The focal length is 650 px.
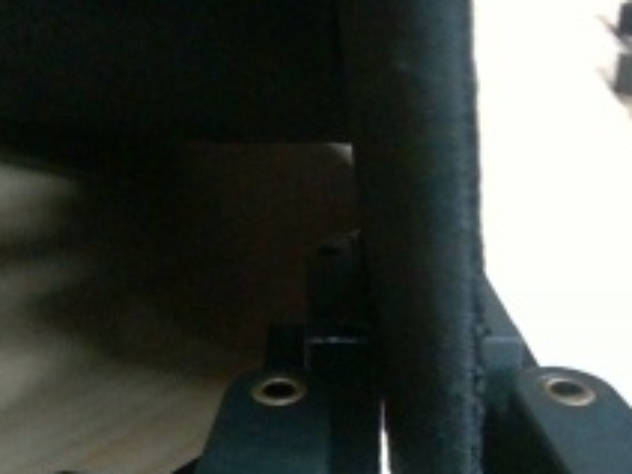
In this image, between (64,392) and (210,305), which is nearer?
(64,392)

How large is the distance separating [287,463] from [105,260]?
9.8cm

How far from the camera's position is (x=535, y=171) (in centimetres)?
28.2

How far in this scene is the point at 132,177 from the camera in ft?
0.536

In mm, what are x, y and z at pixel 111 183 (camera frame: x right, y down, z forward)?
(-50, -13, 158)

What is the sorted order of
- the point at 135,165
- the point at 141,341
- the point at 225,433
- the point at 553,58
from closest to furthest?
the point at 225,433 < the point at 141,341 < the point at 135,165 < the point at 553,58

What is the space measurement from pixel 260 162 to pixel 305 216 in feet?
0.067

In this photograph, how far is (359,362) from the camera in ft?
0.264

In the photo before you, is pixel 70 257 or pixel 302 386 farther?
pixel 70 257

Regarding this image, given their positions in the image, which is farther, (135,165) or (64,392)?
(135,165)

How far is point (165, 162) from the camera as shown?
171 mm

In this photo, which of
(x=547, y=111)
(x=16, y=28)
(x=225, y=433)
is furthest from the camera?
(x=547, y=111)

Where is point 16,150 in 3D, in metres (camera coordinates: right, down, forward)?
(-0.068, -0.019, 0.149)

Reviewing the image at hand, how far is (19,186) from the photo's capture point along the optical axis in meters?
0.144

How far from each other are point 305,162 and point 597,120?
222 millimetres

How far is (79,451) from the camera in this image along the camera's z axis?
12.3 centimetres

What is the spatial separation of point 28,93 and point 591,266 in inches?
8.84

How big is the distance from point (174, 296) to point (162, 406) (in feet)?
0.088

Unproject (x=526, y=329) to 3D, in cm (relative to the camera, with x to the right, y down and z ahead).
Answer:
(7.2, 3.2, 22.0)

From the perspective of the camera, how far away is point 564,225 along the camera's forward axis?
10.73 inches

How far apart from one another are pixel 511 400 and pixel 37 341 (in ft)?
0.315

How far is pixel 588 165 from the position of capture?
0.317 metres

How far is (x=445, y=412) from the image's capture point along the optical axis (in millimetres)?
63
